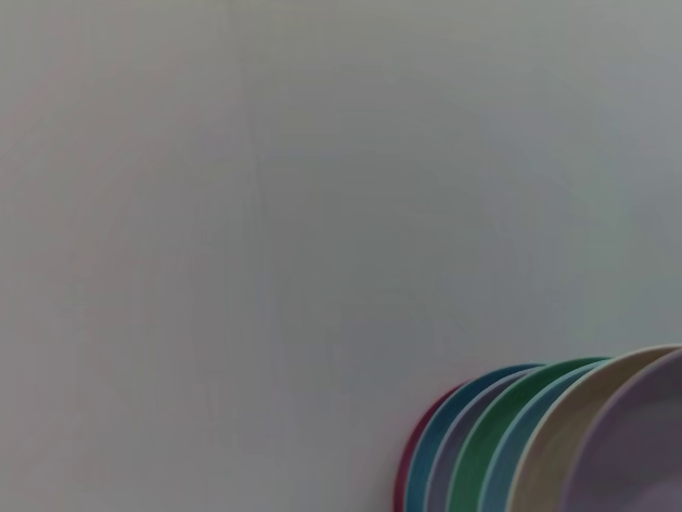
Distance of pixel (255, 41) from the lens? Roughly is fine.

Approximately 43 cm.

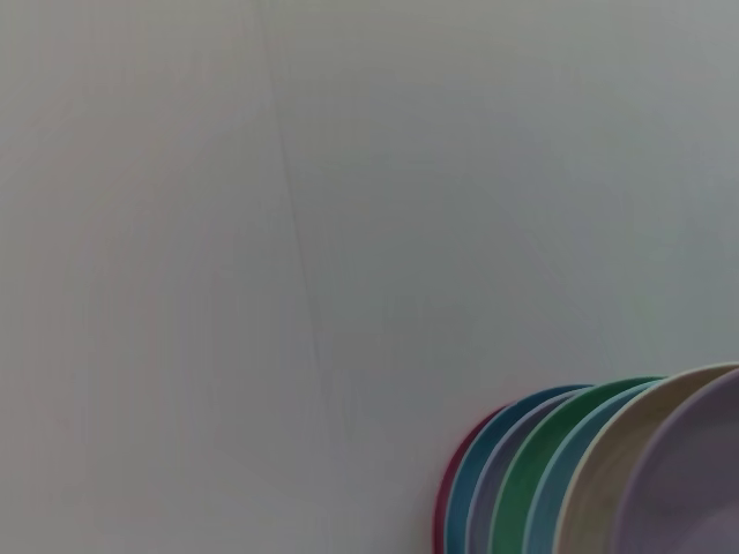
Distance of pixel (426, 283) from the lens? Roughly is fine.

Approximately 43 cm.

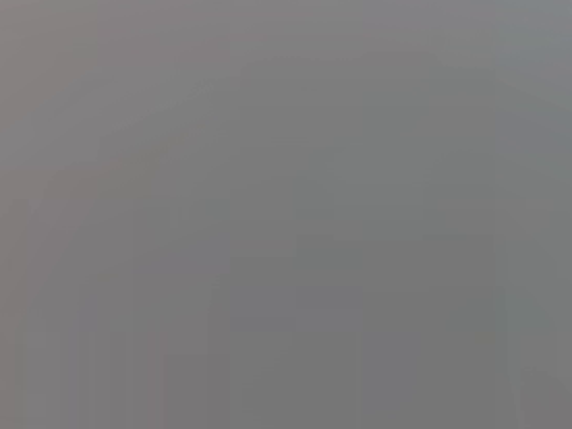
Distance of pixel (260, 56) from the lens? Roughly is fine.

Approximately 38 cm.

